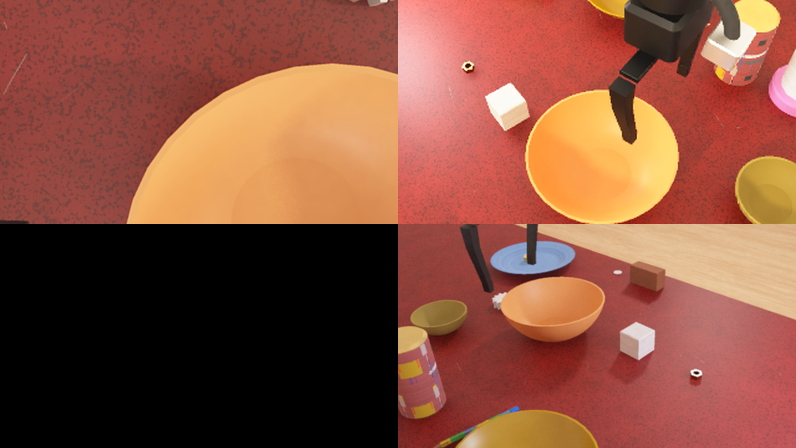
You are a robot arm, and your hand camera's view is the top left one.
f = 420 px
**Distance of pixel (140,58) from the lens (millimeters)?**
approx. 248 millimeters

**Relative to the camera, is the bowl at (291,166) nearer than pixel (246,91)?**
no

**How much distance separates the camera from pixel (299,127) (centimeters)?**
approx. 23.9 centimeters

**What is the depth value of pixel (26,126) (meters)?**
approx. 0.253 meters

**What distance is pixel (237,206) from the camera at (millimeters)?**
approx. 253 millimeters

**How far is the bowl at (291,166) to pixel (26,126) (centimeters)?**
approx. 16.2 centimeters

